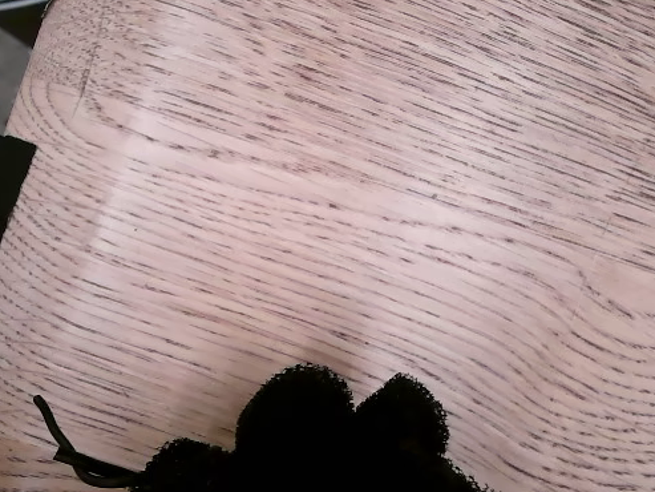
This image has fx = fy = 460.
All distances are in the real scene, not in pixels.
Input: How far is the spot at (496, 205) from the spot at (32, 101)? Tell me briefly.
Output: Roughly 10.7 cm.
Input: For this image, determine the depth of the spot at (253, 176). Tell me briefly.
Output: 10.4 cm.
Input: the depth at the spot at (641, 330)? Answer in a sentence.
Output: Its depth is about 11.4 cm.
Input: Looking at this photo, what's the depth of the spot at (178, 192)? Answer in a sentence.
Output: The spot at (178, 192) sits about 10.2 cm away.
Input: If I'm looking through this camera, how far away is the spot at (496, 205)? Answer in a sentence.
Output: It's 11.0 cm away.
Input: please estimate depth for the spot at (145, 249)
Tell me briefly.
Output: About 10.2 cm.
